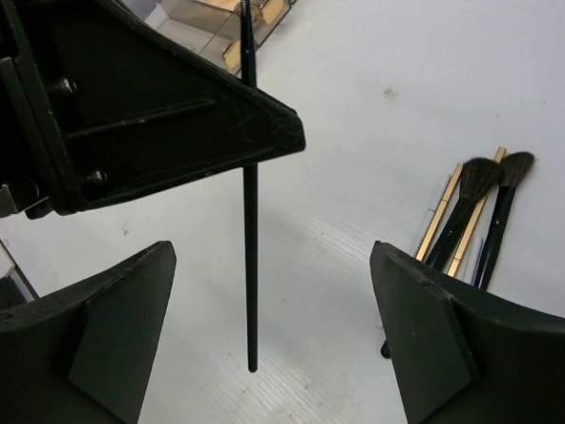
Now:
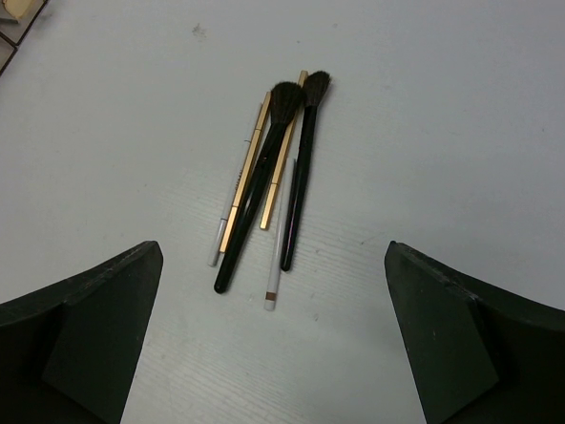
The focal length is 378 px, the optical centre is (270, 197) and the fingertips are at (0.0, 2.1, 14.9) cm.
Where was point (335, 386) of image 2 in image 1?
out of view
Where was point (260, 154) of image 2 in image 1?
[445, 226]
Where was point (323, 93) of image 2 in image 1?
[524, 174]
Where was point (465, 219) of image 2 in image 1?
out of view
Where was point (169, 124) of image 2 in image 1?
[351, 180]
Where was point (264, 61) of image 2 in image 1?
[457, 132]
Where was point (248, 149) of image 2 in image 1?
[432, 219]
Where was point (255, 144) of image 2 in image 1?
[440, 215]
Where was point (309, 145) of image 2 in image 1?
[502, 227]
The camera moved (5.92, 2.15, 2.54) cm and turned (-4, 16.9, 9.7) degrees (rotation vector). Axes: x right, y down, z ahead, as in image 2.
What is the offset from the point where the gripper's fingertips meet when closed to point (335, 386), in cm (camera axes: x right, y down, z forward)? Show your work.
Match in image 1: out of view, so can't triangulate
Estimated depth ≈ 26.9 cm
Right of the camera ≈ 4.7 cm
Down from the camera ≈ 13.6 cm
From the fingertips = (right, down, depth) − fingertips = (4.7, 13.6, 26.9) − (0.0, 2.1, 14.9) = (4.7, 11.5, 12.0) cm
If I closed now, would that point be between the fingertips? no
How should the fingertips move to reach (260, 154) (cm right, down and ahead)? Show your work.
Match in image 1: (445, 226)
Lens distortion: small
With the camera's turn undone = (445, 226) rotated by (4, -16.9, -9.7) degrees = (323, 180)
Shift in x = 323 − 260 = 63 px
Pixels from centre = 323 − 270 = 53 px
Depth = (focal length × move right − pixels from centre × move ahead) ÷ shift = (378 × 5.92 − 53 × 2.54) ÷ 63 = (2237.76 − 134.62) ÷ 63 = 2103.14 ÷ 63 = 33.4 cm
Right of the camera = (x − centre x) × depth ÷ focal length = (260 − 270) × 33.4 ÷ 378 = -0.9 cm
Down from the camera = (y − centre y) × depth ÷ focal length = (154 − 197) × 33.4 ÷ 378 = -3.8 cm
From the fingertips = (right, down, depth) − fingertips = (-0.9, -3.8, 33.4) − (0.0, 2.1, 14.9) = (-0.9, -5.9, 18.5) cm
If I closed now, would that point be between the fingertips? no
